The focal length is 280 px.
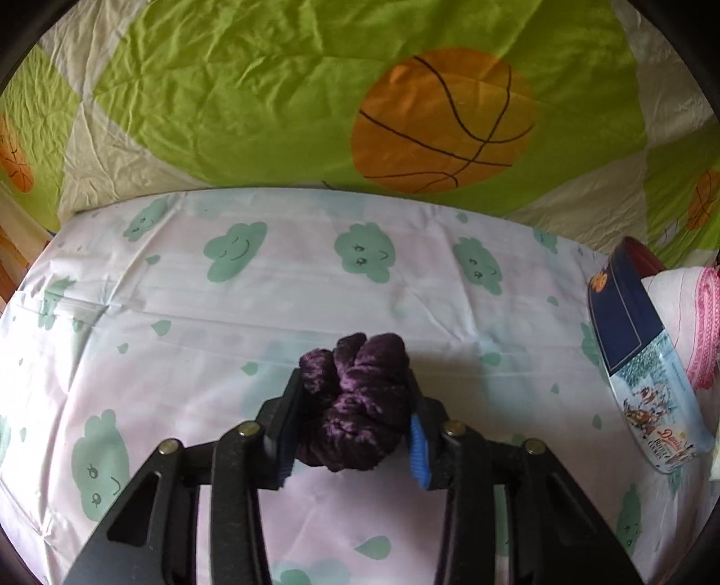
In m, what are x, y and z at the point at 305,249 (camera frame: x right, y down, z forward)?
(-0.033, -0.042, 0.192)

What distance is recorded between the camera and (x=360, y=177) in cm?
21.6

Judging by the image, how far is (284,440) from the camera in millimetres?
75

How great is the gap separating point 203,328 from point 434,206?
0.222 m

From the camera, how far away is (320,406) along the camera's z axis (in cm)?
9.9

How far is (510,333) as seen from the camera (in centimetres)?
16.2

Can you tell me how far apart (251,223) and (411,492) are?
21.2cm

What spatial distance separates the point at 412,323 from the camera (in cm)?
15.9

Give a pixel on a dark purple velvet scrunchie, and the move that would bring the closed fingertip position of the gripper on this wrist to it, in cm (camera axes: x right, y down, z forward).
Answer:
(358,405), offset (0.2, -0.1, -3.9)

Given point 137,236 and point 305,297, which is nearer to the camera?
point 305,297

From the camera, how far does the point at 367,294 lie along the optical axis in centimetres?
17.0

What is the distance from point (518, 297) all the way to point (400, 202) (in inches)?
5.24

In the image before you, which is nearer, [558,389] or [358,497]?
[358,497]

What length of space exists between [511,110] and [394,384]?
212 mm

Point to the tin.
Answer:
(648,383)

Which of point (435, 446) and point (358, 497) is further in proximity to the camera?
point (358, 497)

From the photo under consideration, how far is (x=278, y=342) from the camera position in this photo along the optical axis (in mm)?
141

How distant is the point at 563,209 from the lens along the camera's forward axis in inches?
9.33

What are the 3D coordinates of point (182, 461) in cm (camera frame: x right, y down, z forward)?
(-5.0, 4.6, 6.1)
